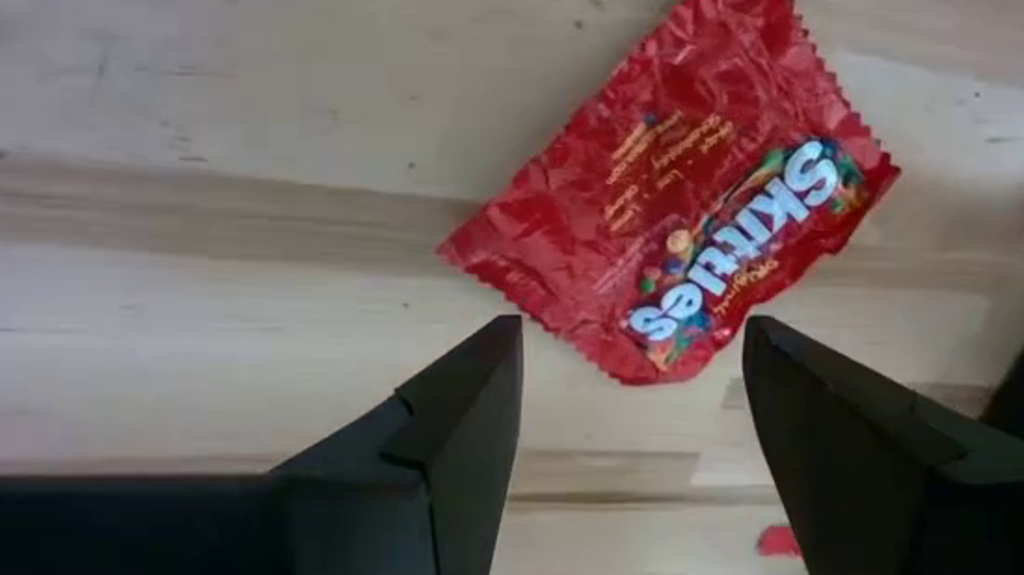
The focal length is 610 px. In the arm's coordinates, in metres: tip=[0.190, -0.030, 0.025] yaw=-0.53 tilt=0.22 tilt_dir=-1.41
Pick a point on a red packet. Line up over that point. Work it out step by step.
Red packet: pixel (674, 255)
Going straight down, the gripper lands at: (624, 273)
Gap right in the image ≈ 0.012 m
Gap up in the image ≈ 0.003 m
Image right, in the arm's axes = (cos(yaw), sin(yaw)) = (cos(-0.53), sin(-0.53)) = (0.863, -0.506)
Image up, in the arm's axes = (-sin(yaw), cos(yaw)) = (0.506, 0.863)
Move = gap right · image right + gap up · image up = 0.012 · (0.863, -0.506) + 0.003 · (0.506, 0.863) = (0.012, -0.003) m
Goal = tip + move = (0.190, -0.030) + (0.012, -0.003) = (0.202, -0.033) m
Distance to move = √(0.012² + (-0.003)²) = 0.012 m
Already lined up (within 0.02 m)? 0.012 < 0.02, so yes
